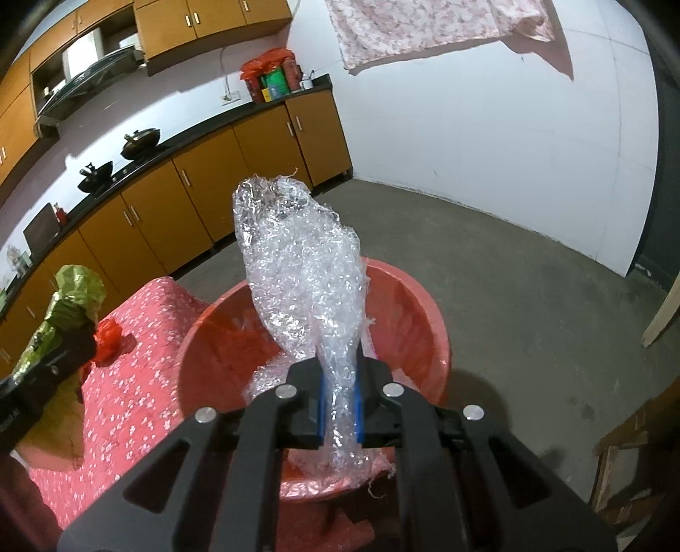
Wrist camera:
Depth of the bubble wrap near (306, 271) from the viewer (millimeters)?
~123 mm.
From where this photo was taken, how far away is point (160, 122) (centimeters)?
~136.8 cm.
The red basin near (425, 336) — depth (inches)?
~8.6 in.
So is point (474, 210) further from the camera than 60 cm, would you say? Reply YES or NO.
YES.
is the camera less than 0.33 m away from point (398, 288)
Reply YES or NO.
YES.
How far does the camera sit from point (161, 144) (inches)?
~57.1 in.
